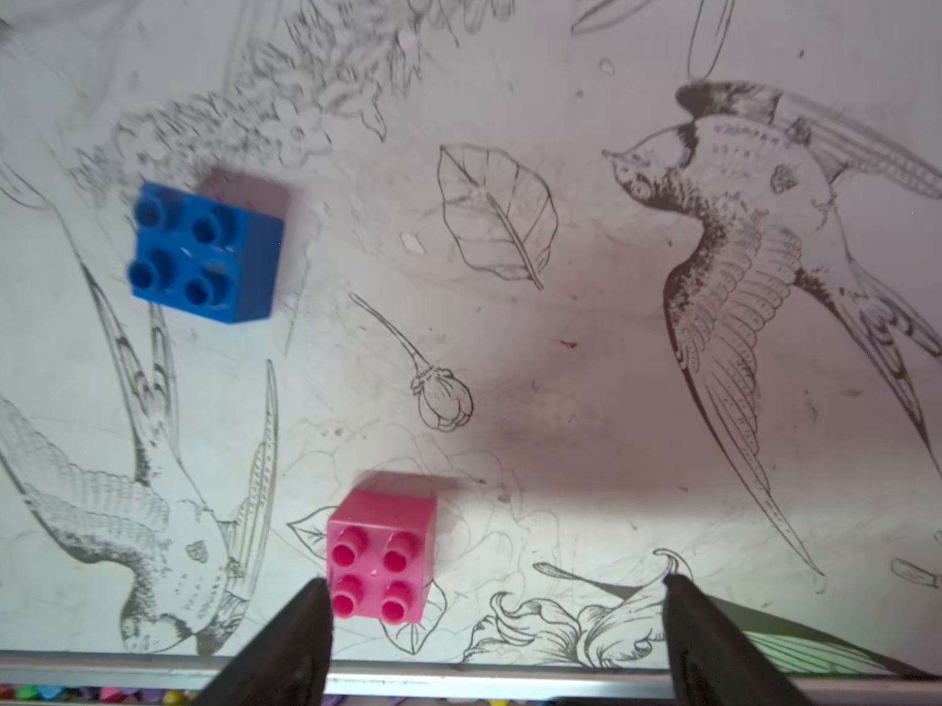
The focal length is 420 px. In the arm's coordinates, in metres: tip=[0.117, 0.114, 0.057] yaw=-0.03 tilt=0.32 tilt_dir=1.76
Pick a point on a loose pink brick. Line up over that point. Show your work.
Loose pink brick: at (380, 561)
Spot straight below the gripper: (510, 494)
Error right in the image ≈ -0.040 m
Error up in the image ≈ -0.012 m
Image right, in the arm's axes = (cos(yaw), sin(yaw)) = (cos(-0.03), sin(-0.03)) = (1.000, -0.030)
Image up, in the arm's axes = (-sin(yaw), cos(yaw)) = (0.030, 1.000)
Move = error right × image right + error up × image up = -0.040 × (1.000, -0.030) + (-0.012) × (0.030, 1.000) = (-0.040, -0.011) m
Goal = tip + move = (0.117, 0.114) + (-0.040, -0.011) = (0.077, 0.103) m
Length of the move = √((-0.040)² + (-0.011)²) = 0.041 m
Lined up before moving (within 0.02 m)? 0.041 ≥ 0.02, so no
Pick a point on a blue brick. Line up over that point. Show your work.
Blue brick: at (203, 250)
Spot straight below the gripper: (510, 494)
Error right in the image ≈ -0.088 m
Error up in the image ≈ 0.075 m
Image right, in the arm's axes = (cos(yaw), sin(yaw)) = (cos(-0.03), sin(-0.03)) = (1.000, -0.030)
Image up, in the arm's axes = (-sin(yaw), cos(yaw)) = (0.030, 1.000)
Move = error right × image right + error up × image up = -0.088 × (1.000, -0.030) + 0.075 × (0.030, 1.000) = (-0.086, 0.078) m
Goal = tip + move = (0.117, 0.114) + (-0.086, 0.078) = (0.031, 0.192) m
Length of the move = √((-0.086)² + 0.078²) = 0.116 m
Lined up before moving (within 0.02 m)? 0.116 ≥ 0.02, so no
